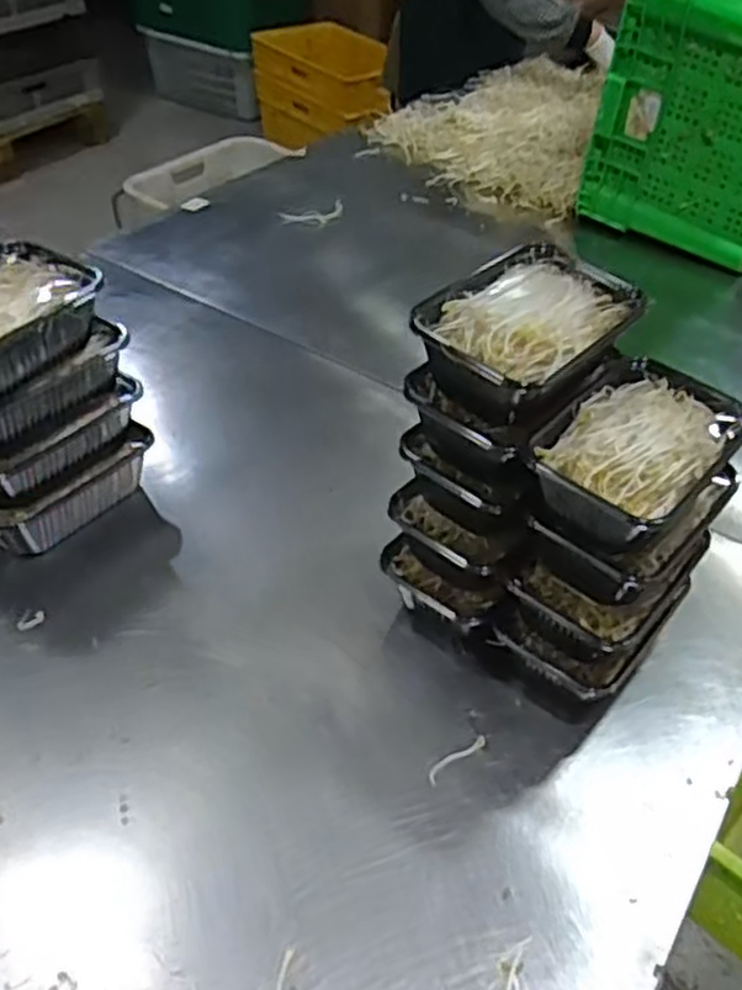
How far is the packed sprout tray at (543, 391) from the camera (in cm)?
68.2
